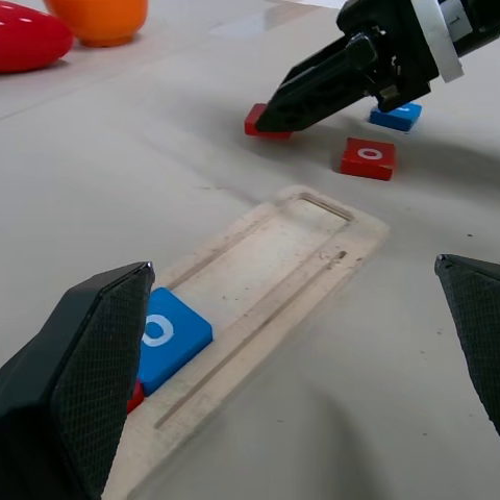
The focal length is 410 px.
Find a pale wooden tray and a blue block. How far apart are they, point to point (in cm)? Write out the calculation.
Pale wooden tray: pixel (264, 273), depth ≈ 18.0 cm
Blue block: pixel (402, 119), depth ≈ 28.1 cm
Difference in the image plane ≈ 13.9 cm
Depth difference = 28.1 - 18.0 = 10.1 cm
Distance = √(difference in the image plane² + depth difference²) = √(13.9² + 10.1²) = 17.2 cm
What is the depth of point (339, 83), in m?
0.223
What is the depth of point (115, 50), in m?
0.401
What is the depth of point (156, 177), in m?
0.235
